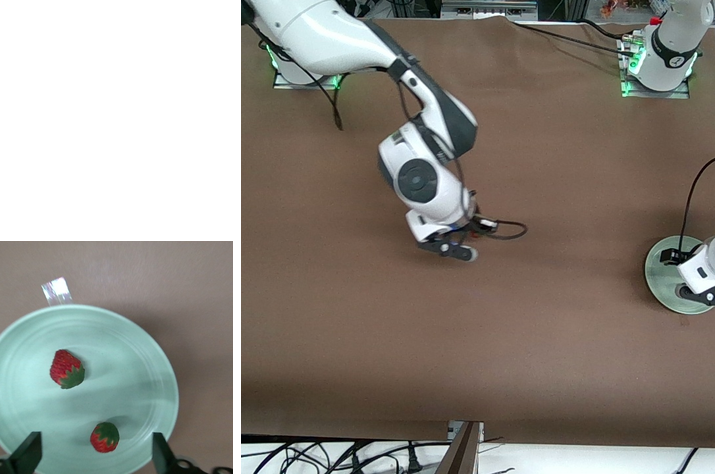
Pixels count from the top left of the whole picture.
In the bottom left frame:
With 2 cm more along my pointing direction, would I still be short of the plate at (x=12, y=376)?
Yes.
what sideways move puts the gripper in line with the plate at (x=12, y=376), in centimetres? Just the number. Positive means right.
-9.2
